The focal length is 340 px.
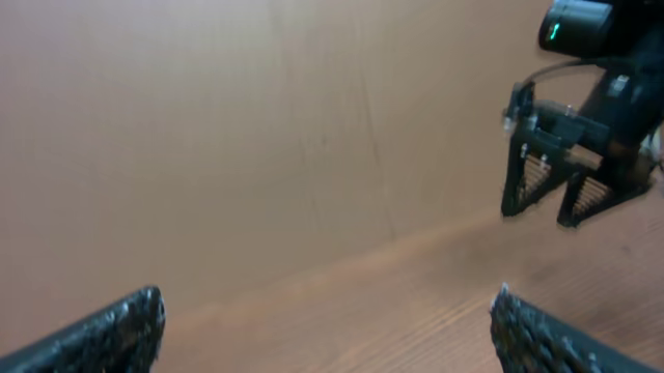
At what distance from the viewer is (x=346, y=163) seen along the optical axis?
0.65 m

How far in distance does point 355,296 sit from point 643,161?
15.72 inches

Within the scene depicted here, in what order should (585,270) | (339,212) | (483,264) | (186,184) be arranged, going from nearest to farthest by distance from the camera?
(585,270) < (483,264) < (186,184) < (339,212)

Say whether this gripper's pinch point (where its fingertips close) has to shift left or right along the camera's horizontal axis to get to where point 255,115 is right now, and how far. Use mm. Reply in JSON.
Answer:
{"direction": "left", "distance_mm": 136}

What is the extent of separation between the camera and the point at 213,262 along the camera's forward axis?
607 mm

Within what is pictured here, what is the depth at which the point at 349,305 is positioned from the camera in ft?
1.72

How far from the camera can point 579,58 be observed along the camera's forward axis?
1.036ft

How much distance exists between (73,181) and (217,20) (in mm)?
351

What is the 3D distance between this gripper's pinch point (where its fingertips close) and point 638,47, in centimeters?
34.5

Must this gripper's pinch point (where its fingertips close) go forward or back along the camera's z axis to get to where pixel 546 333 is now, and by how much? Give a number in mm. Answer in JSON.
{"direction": "back", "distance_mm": 22}

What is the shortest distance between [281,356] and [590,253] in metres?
0.47

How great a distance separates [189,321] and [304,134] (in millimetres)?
396

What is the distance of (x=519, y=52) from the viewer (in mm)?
733

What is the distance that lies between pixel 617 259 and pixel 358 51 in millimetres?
528

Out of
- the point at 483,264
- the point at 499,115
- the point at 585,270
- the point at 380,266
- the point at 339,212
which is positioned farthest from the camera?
the point at 499,115

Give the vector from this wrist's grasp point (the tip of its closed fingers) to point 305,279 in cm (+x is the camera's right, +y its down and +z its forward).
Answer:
(-5.2, 14.3, 55.2)

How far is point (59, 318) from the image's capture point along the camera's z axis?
550 mm

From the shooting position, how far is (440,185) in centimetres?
71.8

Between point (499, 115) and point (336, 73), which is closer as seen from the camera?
point (336, 73)

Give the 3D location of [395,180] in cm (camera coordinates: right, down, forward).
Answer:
(12.7, -1.3, 68.7)

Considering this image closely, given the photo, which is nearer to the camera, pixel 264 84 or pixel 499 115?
pixel 264 84

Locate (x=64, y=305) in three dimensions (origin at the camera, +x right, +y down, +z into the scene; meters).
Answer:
(-0.442, 0.195, 0.550)

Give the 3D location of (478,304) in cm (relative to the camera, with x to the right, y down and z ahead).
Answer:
(19.6, 15.8, 45.3)

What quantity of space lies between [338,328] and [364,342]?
0.169ft

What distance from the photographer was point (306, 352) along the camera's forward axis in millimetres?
443

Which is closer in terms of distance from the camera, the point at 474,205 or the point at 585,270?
the point at 585,270

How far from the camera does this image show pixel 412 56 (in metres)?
0.67
